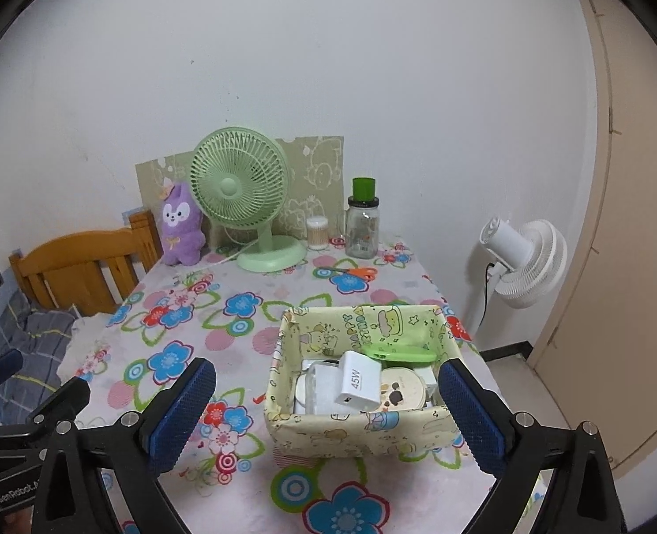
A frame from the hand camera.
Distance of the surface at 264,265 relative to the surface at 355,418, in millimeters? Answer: Approximately 462 mm
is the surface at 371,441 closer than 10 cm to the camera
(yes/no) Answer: No
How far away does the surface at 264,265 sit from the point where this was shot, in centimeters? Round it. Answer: Approximately 61 cm
